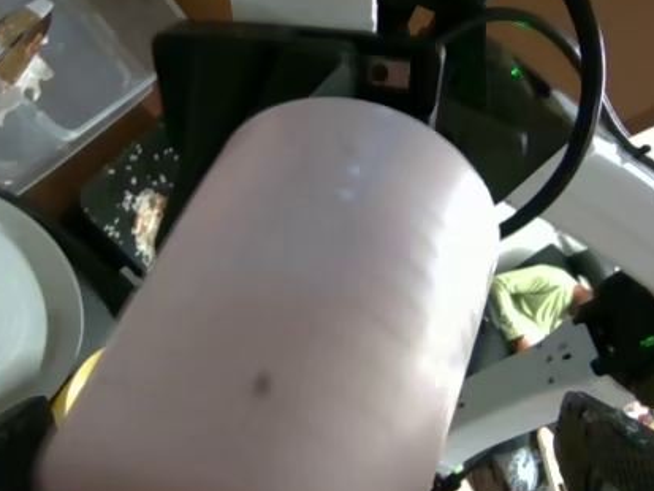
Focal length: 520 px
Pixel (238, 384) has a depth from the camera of 7.3 cm.
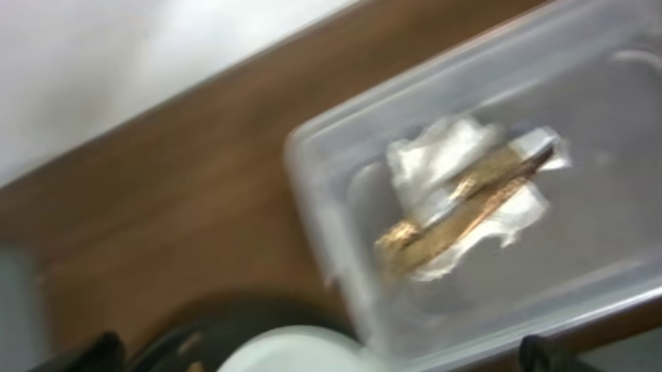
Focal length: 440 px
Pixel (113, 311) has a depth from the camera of 44.3 cm.
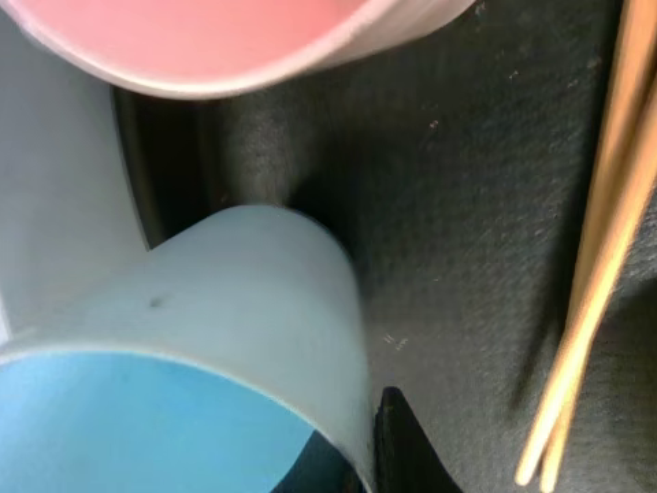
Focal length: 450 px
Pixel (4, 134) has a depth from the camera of 12.9 cm.
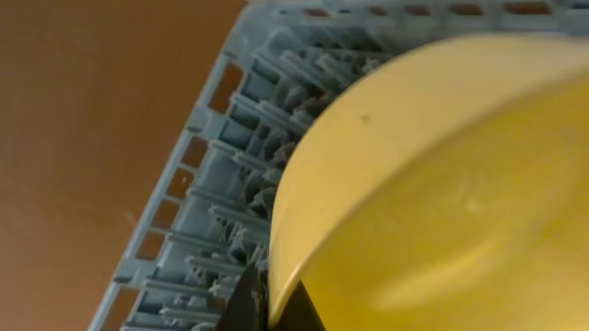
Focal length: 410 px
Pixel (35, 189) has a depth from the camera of 55.7 cm.
